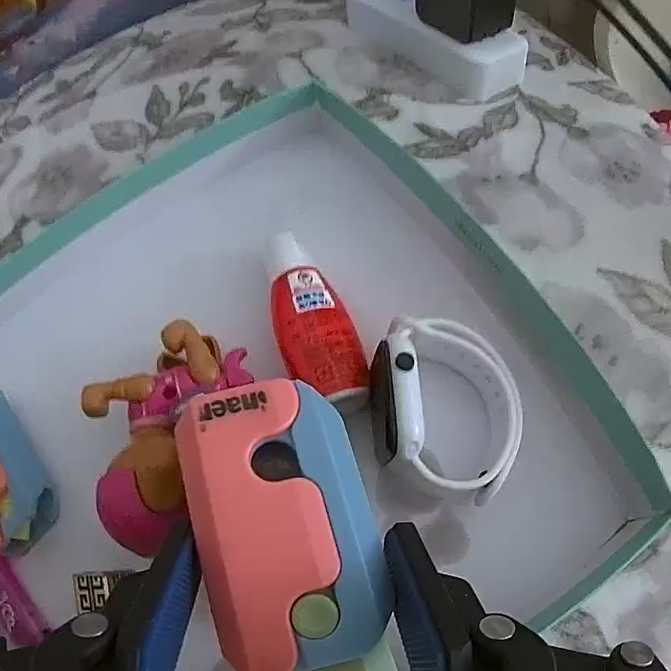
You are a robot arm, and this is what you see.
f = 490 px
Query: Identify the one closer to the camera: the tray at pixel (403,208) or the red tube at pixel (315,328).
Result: The red tube.
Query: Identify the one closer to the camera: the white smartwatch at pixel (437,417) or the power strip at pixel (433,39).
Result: The white smartwatch.
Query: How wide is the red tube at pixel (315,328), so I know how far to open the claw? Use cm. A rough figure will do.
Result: 3 centimetres.
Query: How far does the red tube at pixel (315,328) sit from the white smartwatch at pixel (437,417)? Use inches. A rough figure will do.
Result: 2 inches.
